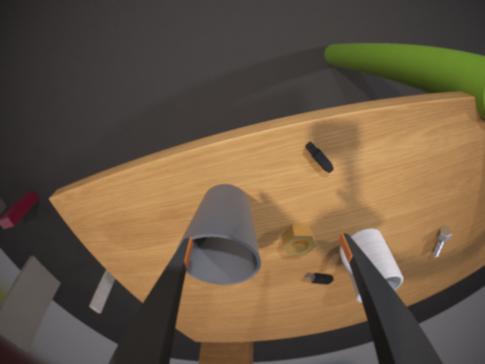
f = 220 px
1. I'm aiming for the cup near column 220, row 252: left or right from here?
left
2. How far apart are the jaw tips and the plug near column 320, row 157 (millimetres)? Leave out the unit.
126
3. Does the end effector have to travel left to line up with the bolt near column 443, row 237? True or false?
False
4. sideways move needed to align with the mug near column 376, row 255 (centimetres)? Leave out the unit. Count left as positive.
-15.6
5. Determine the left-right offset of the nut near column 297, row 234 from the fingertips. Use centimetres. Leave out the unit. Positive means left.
-5.2
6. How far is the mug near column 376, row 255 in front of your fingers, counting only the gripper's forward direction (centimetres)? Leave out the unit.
7.3
